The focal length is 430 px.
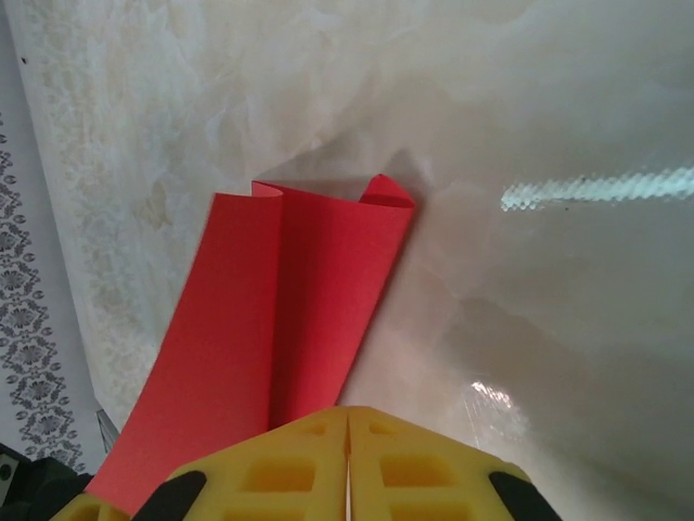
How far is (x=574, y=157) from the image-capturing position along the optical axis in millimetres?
73

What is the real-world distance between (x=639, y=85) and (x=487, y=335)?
0.054 metres

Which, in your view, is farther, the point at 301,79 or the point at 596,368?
the point at 301,79

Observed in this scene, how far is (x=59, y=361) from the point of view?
668 millimetres

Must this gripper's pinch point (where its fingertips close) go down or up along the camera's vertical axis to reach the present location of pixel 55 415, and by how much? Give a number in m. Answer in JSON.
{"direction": "down", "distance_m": 0.202}

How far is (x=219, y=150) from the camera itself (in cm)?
17.4

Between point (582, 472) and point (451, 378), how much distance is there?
0.106 ft

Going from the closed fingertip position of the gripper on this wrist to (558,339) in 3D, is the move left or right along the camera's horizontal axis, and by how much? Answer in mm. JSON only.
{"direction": "right", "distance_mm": 40}

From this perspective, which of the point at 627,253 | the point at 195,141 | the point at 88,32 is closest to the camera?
the point at 627,253

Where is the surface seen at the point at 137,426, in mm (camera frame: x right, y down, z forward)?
(-60, 46, 120)

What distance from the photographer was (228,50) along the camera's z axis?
15.3 cm

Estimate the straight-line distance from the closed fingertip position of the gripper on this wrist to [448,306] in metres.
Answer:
0.035

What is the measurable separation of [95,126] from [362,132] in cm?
30.0

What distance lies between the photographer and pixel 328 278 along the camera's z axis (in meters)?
0.126

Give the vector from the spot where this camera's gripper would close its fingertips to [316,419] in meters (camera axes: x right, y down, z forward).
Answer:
(-0.007, -0.006, -0.011)

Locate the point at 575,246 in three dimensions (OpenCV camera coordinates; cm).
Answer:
(4.1, -0.3, 7.6)

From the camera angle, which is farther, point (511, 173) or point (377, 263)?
point (377, 263)

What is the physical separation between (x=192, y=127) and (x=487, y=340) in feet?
0.521

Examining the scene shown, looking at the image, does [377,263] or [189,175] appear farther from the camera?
[189,175]

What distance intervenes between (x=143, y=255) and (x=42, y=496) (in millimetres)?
158

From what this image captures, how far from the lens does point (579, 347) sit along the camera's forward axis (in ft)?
0.258

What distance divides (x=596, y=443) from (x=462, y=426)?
1.23 inches

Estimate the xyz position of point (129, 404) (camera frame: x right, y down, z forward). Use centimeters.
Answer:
(-23.2, 14.8, 45.0)

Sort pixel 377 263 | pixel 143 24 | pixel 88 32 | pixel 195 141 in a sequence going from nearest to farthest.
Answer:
pixel 377 263
pixel 195 141
pixel 143 24
pixel 88 32

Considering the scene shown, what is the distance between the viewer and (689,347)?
6.6 cm

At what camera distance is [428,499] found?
57mm

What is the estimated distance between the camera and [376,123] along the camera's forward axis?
106mm
